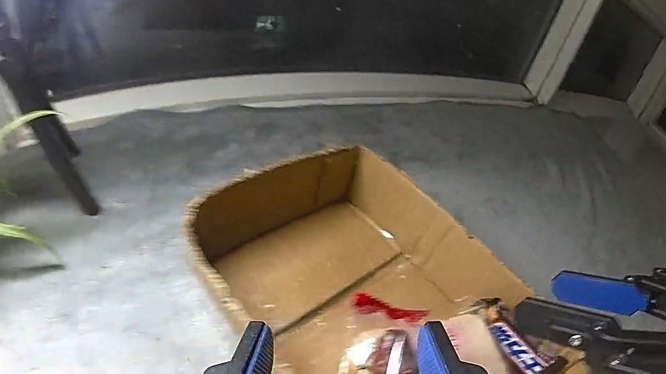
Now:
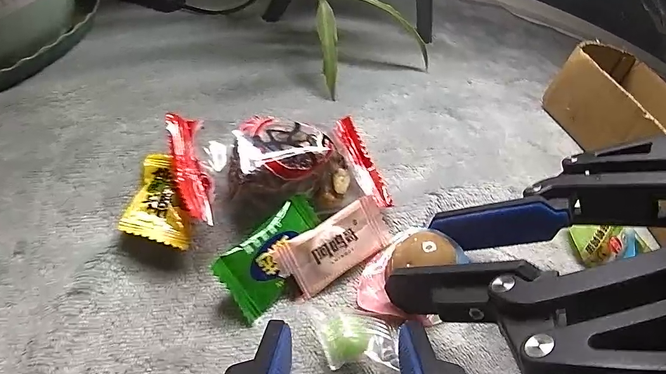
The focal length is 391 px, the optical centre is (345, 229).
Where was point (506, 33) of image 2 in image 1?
[220, 148]
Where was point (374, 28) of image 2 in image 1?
[49, 214]
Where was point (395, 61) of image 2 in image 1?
[46, 259]
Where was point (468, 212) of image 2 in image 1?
moved
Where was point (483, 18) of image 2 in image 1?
[200, 135]
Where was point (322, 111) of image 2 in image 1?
out of view
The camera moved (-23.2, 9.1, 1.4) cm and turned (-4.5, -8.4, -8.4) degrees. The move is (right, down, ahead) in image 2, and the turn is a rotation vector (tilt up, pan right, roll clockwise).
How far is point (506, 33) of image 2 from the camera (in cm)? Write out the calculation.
In image 1: (220, 148)
Lens distortion: too large to triangulate
Estimated depth: about 36.3 cm
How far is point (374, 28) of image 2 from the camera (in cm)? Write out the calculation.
In image 1: (49, 214)
Lens distortion: too large to triangulate
Estimated depth: about 28.3 cm
